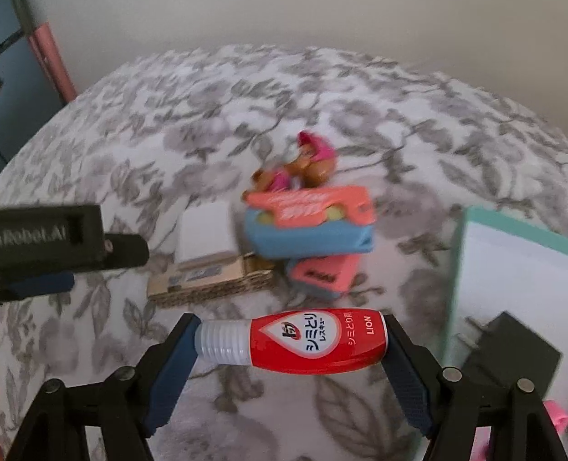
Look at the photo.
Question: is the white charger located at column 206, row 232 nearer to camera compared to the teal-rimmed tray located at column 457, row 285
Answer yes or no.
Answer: No

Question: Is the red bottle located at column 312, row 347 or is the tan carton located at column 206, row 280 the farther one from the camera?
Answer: Of the pair the red bottle located at column 312, row 347 and the tan carton located at column 206, row 280, the one farther out is the tan carton.

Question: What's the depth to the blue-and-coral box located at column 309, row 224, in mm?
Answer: The blue-and-coral box located at column 309, row 224 has a depth from the camera of 145 millimetres.

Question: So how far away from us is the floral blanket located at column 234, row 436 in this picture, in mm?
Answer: Seen from the camera, the floral blanket located at column 234, row 436 lies at a depth of 119 millimetres.

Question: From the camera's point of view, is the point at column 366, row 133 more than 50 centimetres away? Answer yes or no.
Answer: No

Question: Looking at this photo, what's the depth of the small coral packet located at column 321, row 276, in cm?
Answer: The estimated depth of the small coral packet located at column 321, row 276 from the camera is 14.8 centimetres.

